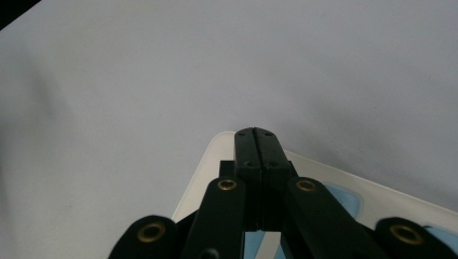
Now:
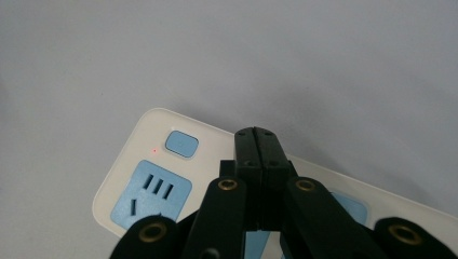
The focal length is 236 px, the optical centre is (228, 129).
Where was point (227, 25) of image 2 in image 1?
[283, 44]
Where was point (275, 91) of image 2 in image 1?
[341, 111]
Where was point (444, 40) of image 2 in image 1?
out of view
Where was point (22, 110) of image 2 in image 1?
[83, 130]
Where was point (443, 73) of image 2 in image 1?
out of view
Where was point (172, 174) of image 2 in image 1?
hidden
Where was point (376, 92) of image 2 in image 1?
[457, 112]
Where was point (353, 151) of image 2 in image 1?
[436, 177]
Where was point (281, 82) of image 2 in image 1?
[346, 102]
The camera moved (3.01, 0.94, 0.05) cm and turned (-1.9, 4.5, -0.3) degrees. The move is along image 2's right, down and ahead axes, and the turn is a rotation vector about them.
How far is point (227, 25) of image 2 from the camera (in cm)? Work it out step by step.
Match in image 1: (283, 44)
Lens distortion: small
Without the rotation = (283, 44) rotated by (1.9, -4.5, 0.3) degrees = (265, 37)
Disparity in x = 265 - 227 = 38 px
Pixels from centre = 265 - 228 = 37 px
Depth = (focal length * move right - pixels from centre * move ahead) / disparity = (236 * 3.01 - 37 * 0.05) / 38 = (710.36 - 1.85) / 38 = 708.51 / 38 = 18.6 cm
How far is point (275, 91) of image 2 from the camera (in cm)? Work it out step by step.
Match in image 1: (341, 111)
Lens distortion: small
Without the rotation = (341, 111) rotated by (1.9, -4.5, 0.3) degrees = (319, 104)
Disparity in x = 319 - 275 = 44 px
Pixels from centre = 319 - 228 = 91 px
Depth = (focal length * move right - pixels from centre * move ahead) / disparity = (236 * 3.01 - 91 * 0.05) / 44 = (710.36 - 4.55) / 44 = 705.81 / 44 = 16.0 cm
